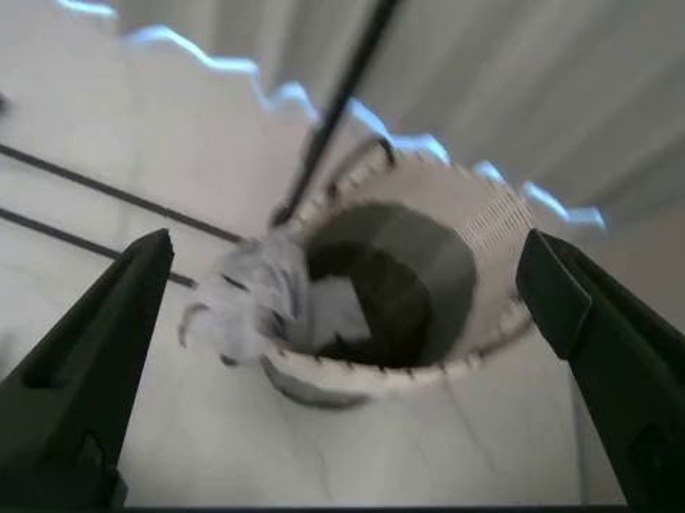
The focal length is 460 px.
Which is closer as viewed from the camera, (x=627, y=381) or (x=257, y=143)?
(x=627, y=381)

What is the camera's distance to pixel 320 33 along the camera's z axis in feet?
3.69

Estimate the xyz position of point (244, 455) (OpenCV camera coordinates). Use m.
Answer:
(-0.193, 0.389, 0.887)

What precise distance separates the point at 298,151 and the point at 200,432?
74.7cm

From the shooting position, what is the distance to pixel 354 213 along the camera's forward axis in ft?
2.86

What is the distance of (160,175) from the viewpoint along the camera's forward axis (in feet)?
3.53

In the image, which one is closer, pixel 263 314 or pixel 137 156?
pixel 263 314

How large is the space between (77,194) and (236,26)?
593mm

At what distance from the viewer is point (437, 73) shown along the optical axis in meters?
1.16

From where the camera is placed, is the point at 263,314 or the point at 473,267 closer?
the point at 263,314

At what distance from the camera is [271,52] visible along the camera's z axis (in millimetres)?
1179

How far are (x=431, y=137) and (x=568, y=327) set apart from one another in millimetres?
1286

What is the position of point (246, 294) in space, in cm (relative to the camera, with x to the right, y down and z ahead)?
(-12.0, 4.6, 56.1)

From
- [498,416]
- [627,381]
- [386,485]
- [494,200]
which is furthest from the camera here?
[498,416]

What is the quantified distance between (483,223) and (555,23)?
49.1cm

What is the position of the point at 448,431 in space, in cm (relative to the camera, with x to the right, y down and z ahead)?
(23.6, 39.3, 105.1)

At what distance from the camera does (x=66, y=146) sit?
102.5cm

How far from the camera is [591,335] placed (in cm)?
15.3

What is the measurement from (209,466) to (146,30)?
3.661 feet

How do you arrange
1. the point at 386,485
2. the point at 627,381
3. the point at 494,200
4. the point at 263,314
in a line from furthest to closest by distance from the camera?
the point at 386,485, the point at 494,200, the point at 263,314, the point at 627,381

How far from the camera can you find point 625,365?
0.14m

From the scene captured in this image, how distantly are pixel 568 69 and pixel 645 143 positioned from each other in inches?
11.94

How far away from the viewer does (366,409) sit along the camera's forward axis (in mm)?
1002
